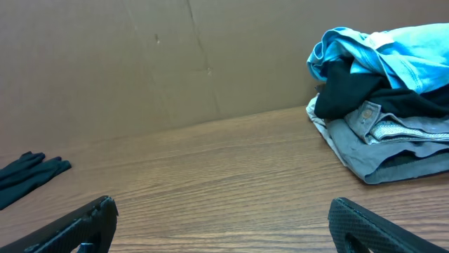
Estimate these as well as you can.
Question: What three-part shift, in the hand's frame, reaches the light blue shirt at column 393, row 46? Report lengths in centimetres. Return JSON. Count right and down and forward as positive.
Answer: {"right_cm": 25.1, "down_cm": -4.0, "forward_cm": 28.3}

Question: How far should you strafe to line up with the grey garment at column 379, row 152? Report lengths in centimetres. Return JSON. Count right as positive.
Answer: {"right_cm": 21.4}

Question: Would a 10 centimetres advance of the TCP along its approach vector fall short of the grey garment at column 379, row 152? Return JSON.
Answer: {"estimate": true}

